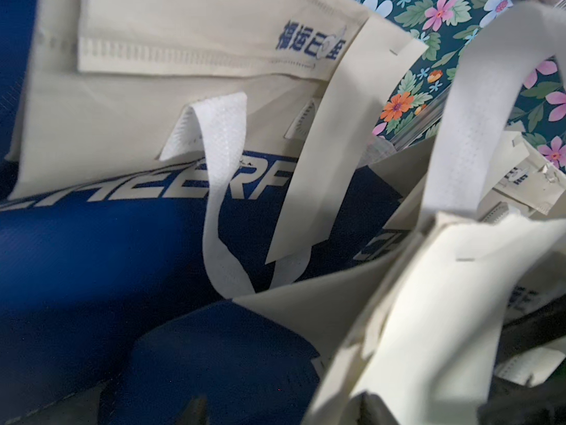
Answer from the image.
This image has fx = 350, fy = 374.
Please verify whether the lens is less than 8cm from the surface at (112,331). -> no
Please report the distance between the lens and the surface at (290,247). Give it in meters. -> 0.23m
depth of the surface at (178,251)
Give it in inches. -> 8in
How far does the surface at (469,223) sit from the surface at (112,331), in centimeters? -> 20cm
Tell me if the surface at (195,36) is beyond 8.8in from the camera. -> no
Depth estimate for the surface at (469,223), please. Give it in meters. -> 0.09m
